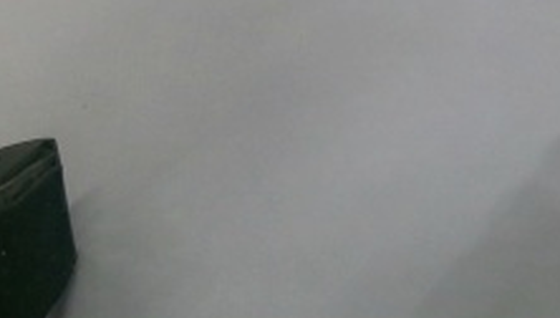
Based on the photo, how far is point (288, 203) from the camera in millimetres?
101

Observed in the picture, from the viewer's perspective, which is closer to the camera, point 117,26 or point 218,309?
point 218,309

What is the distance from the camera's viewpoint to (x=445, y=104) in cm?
10.9

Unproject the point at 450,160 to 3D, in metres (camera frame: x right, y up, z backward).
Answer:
(0.033, 0.000, -0.104)

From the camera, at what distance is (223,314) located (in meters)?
0.09

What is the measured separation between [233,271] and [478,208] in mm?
46

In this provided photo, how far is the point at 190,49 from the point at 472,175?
6.2cm

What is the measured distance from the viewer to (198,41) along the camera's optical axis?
0.12 metres

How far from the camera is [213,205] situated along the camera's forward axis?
10.0cm

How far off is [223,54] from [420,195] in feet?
0.16

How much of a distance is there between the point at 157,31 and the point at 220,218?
44 mm

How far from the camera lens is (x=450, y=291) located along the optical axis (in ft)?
0.31

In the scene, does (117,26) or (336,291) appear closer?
(336,291)

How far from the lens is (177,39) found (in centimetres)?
11.6

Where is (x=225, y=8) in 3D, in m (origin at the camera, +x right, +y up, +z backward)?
(-0.012, 0.032, -0.119)

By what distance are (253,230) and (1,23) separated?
71 mm

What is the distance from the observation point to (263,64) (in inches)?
4.46

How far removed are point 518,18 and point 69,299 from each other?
0.11m

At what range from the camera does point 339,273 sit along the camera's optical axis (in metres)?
0.10

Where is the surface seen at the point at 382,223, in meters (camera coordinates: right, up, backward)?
(0.019, -0.012, -0.099)

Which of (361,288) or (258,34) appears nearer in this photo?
(361,288)
